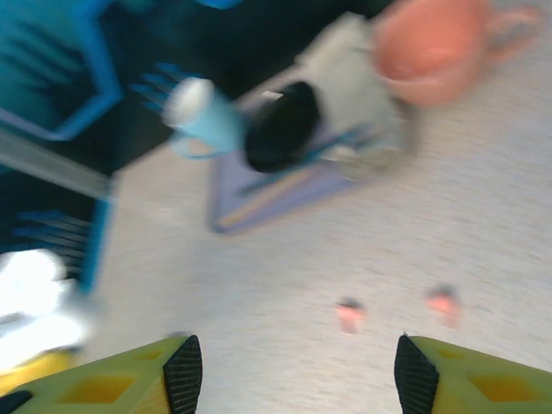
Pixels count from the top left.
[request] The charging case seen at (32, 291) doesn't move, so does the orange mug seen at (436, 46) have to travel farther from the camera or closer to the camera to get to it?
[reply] closer
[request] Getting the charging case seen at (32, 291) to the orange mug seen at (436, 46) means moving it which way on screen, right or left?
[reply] right
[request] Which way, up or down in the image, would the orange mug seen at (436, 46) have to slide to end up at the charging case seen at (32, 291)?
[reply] down
